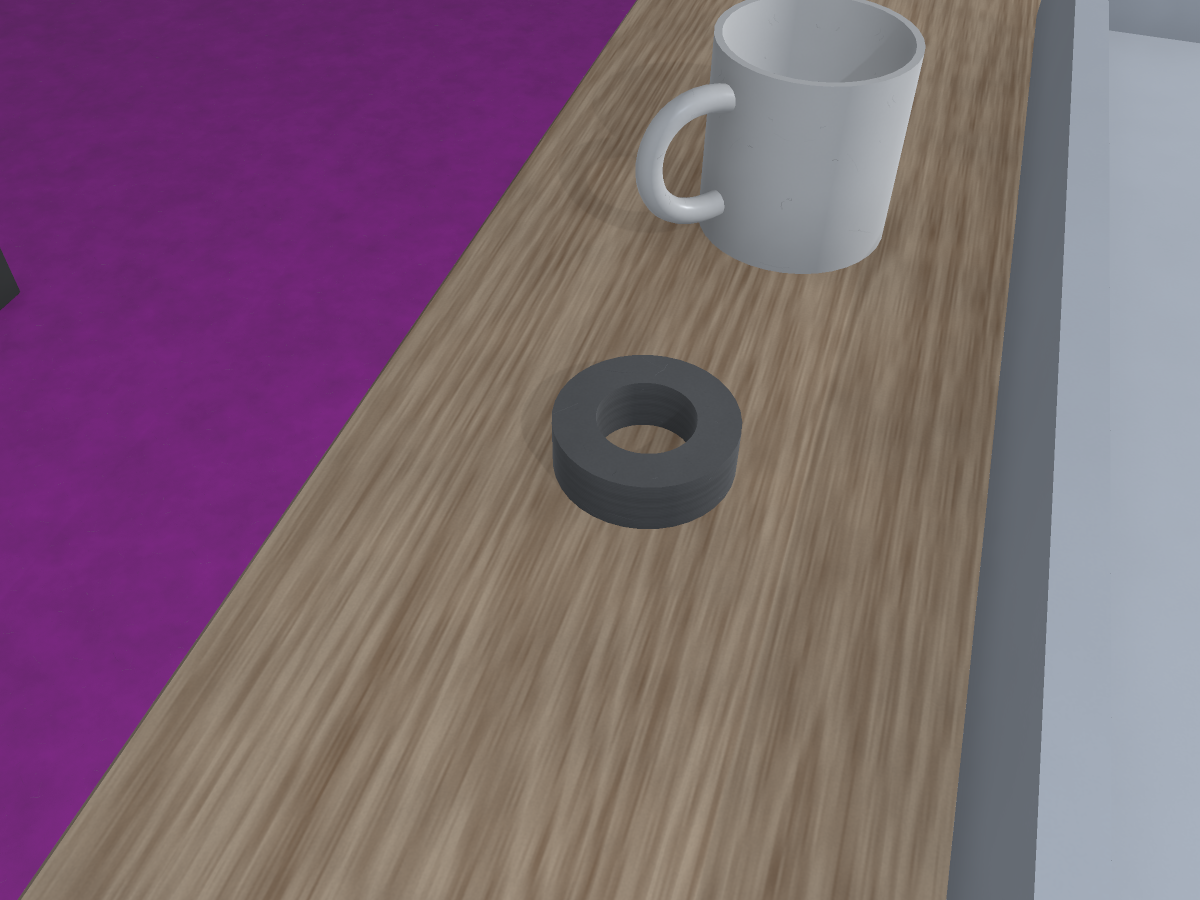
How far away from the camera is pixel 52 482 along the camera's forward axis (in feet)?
4.728

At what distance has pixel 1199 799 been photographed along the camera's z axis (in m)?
0.274

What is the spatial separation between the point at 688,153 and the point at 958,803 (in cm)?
31.4

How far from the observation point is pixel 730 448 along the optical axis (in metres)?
0.335

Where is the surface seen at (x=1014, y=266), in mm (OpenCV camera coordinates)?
(159, -71, 422)

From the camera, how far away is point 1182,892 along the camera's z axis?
25.7 cm

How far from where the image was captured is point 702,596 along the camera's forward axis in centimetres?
31.9

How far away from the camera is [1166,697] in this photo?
294 millimetres

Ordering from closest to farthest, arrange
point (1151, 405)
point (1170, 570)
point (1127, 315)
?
point (1170, 570), point (1151, 405), point (1127, 315)

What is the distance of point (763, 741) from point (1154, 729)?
0.102 meters

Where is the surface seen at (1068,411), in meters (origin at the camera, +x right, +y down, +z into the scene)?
(0.114, -0.009, 0.267)

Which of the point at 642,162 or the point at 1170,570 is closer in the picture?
the point at 1170,570

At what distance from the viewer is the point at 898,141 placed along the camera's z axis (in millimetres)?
405

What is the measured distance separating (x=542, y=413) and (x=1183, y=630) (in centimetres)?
20.5

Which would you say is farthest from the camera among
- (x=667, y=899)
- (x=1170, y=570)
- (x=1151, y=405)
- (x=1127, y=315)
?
(x=1127, y=315)

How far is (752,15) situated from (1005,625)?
0.868 ft

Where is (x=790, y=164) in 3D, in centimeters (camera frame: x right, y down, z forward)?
(6.9, -10.3, 39.6)

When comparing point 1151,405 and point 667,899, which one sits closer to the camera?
point 667,899

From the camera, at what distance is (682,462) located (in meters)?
0.331

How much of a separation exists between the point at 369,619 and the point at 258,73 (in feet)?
7.129

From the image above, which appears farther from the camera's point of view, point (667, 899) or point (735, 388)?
point (735, 388)

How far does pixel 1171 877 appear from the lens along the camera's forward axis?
26.0 centimetres

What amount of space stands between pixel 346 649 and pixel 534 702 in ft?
0.182
